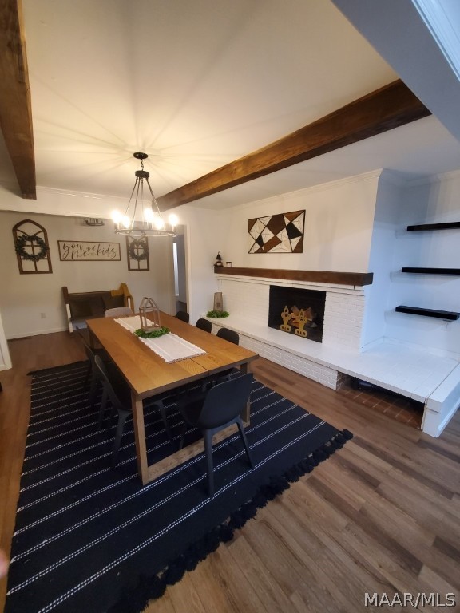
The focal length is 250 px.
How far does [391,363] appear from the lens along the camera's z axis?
103 inches

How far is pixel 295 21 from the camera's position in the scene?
920 millimetres

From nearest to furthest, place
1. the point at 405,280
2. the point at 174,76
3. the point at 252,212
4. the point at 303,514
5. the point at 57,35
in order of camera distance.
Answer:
the point at 57,35, the point at 174,76, the point at 303,514, the point at 405,280, the point at 252,212

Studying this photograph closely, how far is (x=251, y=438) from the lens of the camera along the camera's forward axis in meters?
2.03

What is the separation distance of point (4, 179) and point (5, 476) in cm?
307

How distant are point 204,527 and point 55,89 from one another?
8.17ft

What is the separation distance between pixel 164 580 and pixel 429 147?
10.3 feet

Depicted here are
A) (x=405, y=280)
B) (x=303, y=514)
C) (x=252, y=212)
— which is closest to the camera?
(x=303, y=514)

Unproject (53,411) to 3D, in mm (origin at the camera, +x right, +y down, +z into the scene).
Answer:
(-1679, 1001, 2348)

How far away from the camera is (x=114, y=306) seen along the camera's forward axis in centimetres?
488

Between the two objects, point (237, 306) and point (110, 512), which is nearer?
point (110, 512)

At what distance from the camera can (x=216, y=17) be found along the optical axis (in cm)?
91

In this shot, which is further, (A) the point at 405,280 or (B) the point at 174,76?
(A) the point at 405,280

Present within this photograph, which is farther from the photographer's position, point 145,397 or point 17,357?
point 17,357

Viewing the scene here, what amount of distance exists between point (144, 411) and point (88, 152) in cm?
235

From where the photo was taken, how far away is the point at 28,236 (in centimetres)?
417

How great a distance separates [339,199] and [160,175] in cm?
199

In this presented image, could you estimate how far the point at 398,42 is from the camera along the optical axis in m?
0.77

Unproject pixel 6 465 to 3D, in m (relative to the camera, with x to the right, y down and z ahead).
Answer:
(-1.60, 1.14, 1.76)

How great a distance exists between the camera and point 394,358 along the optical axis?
8.89 ft

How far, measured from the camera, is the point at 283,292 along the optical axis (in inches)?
148

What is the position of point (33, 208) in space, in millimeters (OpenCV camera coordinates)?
(-2480, -1233, 3102)

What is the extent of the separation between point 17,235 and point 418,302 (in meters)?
5.97
